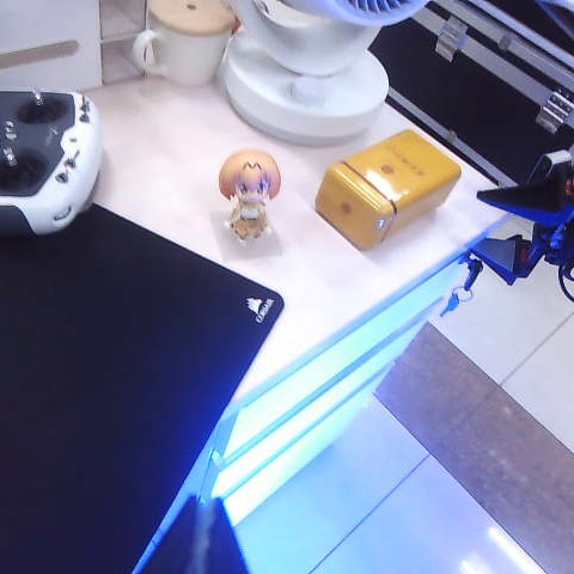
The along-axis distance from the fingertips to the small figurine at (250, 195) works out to 39.8 cm.
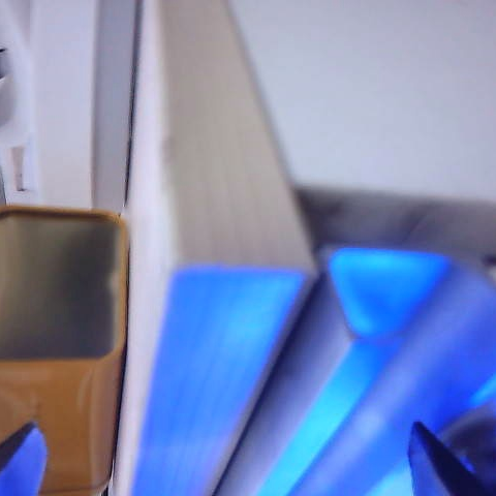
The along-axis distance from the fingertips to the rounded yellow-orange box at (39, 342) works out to 6.4 cm.
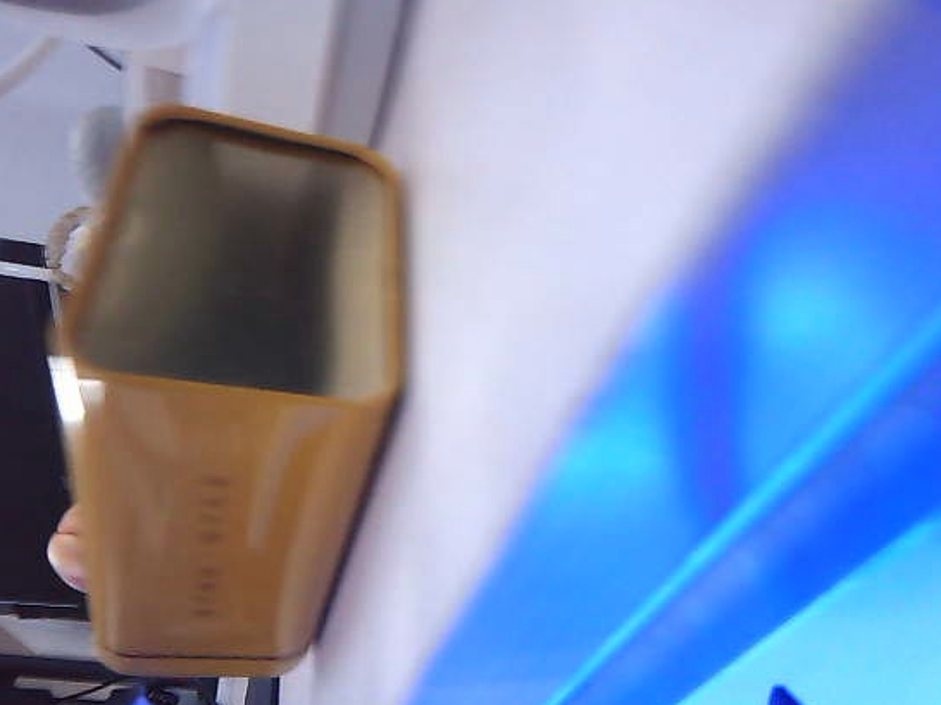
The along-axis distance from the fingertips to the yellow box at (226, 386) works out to 5.7 cm.
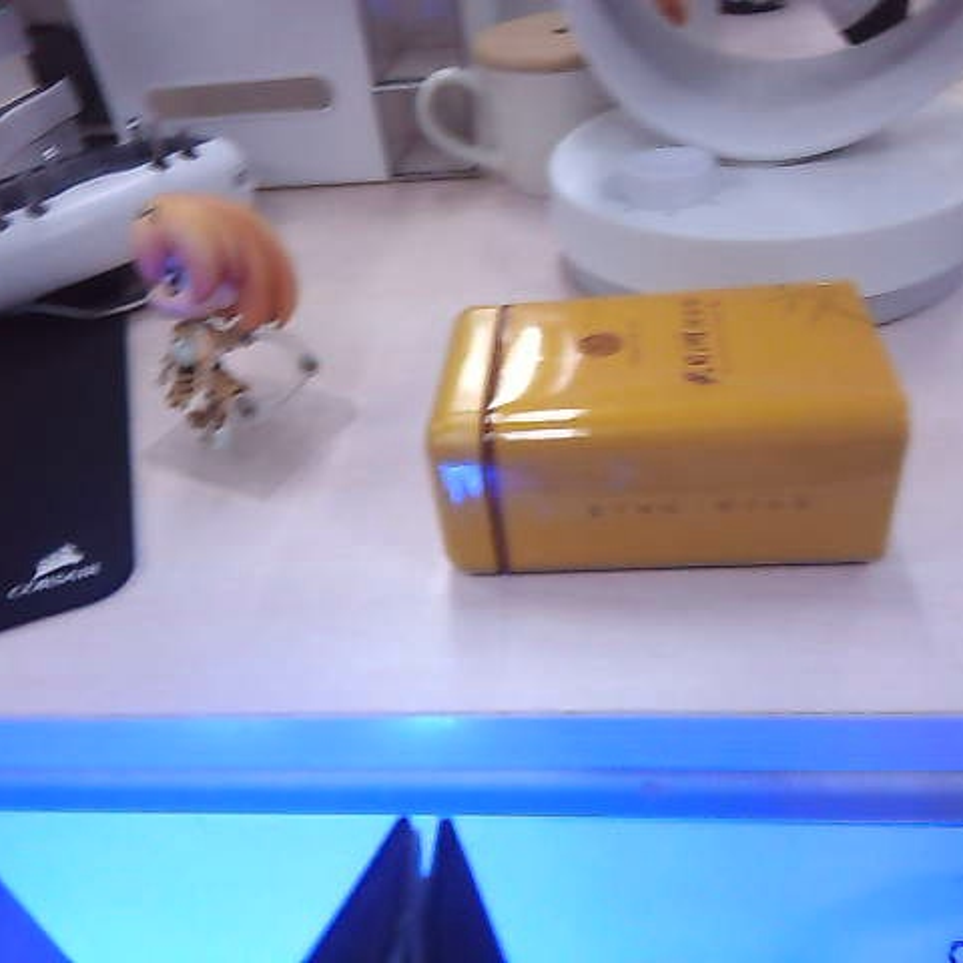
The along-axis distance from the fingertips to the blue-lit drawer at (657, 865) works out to 13.2 cm.
